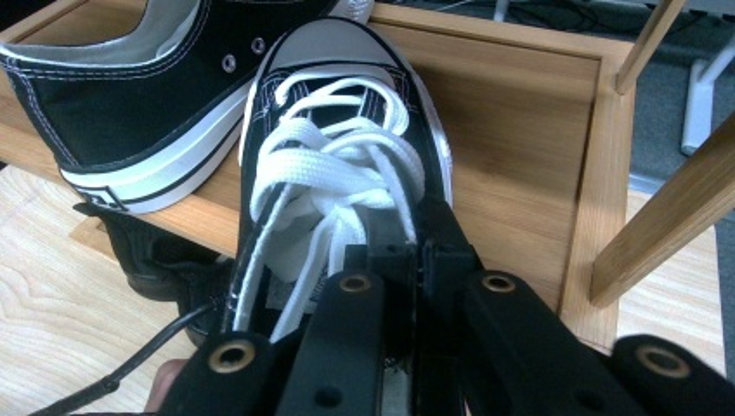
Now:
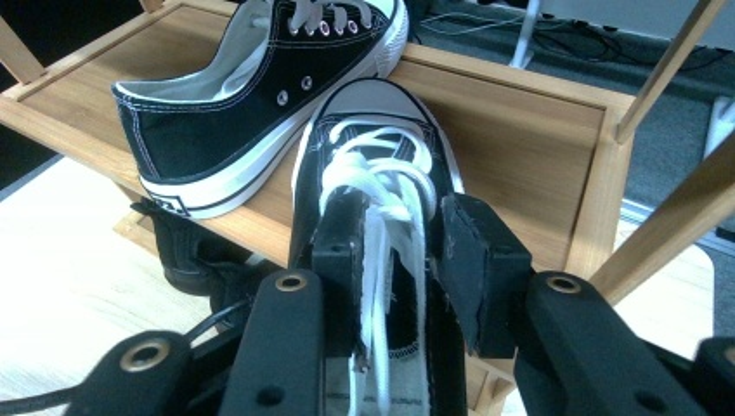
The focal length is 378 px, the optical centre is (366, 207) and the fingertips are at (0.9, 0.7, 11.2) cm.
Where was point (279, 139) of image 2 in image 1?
[232, 113]
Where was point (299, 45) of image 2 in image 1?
[242, 1]
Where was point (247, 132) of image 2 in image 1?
[187, 105]
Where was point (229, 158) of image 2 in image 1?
[167, 137]
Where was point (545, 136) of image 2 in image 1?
[536, 92]
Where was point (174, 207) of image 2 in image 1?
[105, 201]
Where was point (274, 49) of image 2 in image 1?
[211, 1]
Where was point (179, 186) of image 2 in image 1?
[106, 174]
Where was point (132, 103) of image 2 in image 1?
[20, 68]
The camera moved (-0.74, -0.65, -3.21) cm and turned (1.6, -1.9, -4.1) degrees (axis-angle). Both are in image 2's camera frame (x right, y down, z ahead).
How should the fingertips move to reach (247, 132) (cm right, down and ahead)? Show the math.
Same point in image 1: (187, 105)
Lens distortion: small
With the camera's turn undone = (187, 105) rotated by (-1.6, 1.9, 4.1) degrees = (211, 106)
Shift in x = 211 - 247 = -36 px
Pixels from centre = 211 - 366 = -155 px
Depth = (focal length × move right - pixels from centre × move ahead) / shift = (378 × (-0.74) - (-155) × (-3.21)) / (-36) = (-279.72 - 497.55) / (-36) = -777.27 / (-36) = 21.6 cm
Right of the camera = (x - centre x) × depth / focal length = (247 - 366) × 21.6 / 378 = -6.8 cm
Down from the camera = (y - centre y) × depth / focal length = (132 - 207) × 21.6 / 378 = -4.3 cm
Offset = (right, down, depth) - fingertips = (-6.8, -4.3, 21.6) - (0.9, 0.7, 11.2) = (-7.7, -5.0, 10.4) cm
Is that point where the fingertips would close? no
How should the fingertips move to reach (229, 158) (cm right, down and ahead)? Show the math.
Same point in image 1: (167, 137)
Lens distortion: small
With the camera's turn undone = (167, 137) rotated by (-1.6, 1.9, 4.1) degrees = (189, 136)
Shift in x = 189 - 229 = -40 px
Pixels from centre = 189 - 366 = -177 px
Depth = (focal length × move right - pixels from centre × move ahead) / shift = (378 × (-0.74) - (-177) × (-3.21)) / (-40) = (-279.72 - 568.17) / (-40) = -847.89 / (-40) = 21.2 cm
Right of the camera = (x - centre x) × depth / focal length = (229 - 366) × 21.2 / 378 = -7.7 cm
Down from the camera = (y - centre y) × depth / focal length = (158 - 207) × 21.2 / 378 = -2.7 cm
Offset = (right, down, depth) - fingertips = (-7.7, -2.7, 21.2) - (0.9, 0.7, 11.2) = (-8.6, -3.4, 10.0) cm
Is that point where the fingertips would close? no
